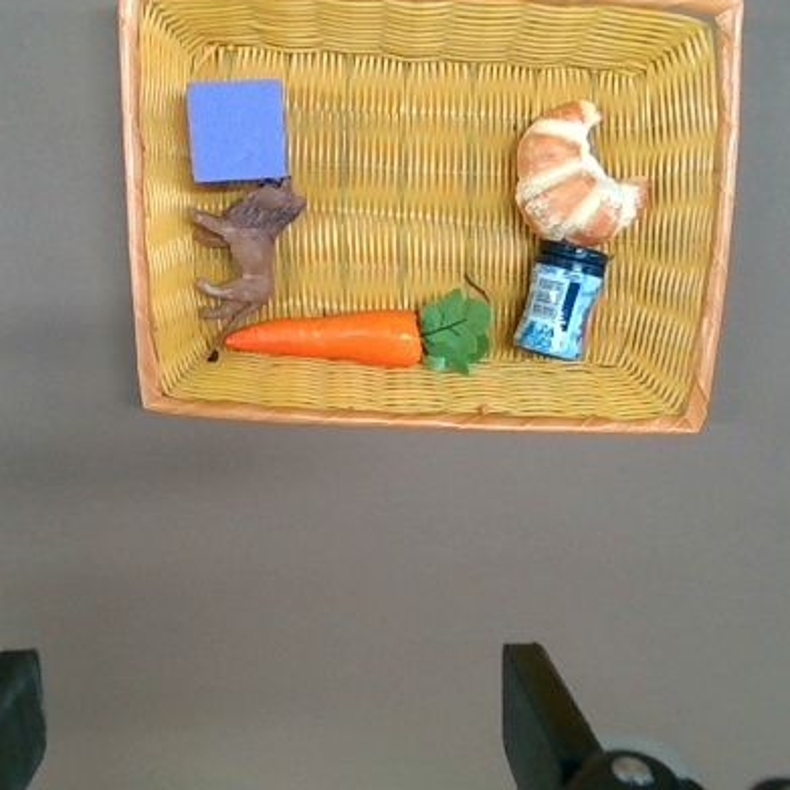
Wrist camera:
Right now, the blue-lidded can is 0.431m from the gripper tips.
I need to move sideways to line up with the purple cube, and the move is 0.044m left.
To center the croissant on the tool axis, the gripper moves 0.176m right and 0.134m up.
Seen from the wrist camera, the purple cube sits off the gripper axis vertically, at 0.182m up.
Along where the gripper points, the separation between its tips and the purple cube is 0.353m.
